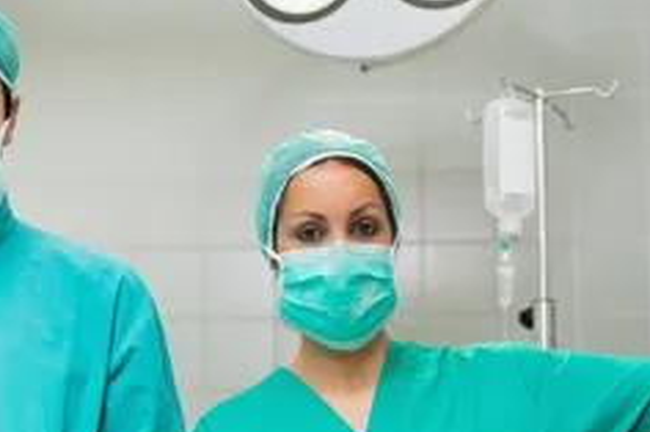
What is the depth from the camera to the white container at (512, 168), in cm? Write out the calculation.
Opposite edges: (507, 96), (510, 239)
True size parallel to the image plane ≈ 29.6 cm
Size in pixels = √((510 - 507)² + (239 - 96)²) = 143 px
Focal length ≈ 1470 px
Distance = focal length · true size / size in pixels = 1470 · 29.6 / 143 = 304.3 cm
